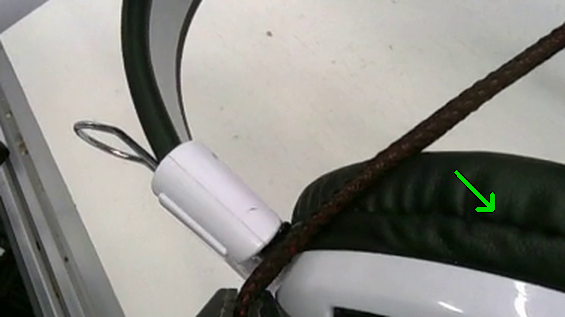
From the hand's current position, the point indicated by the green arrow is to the right.
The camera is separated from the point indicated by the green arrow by 10.4 cm.
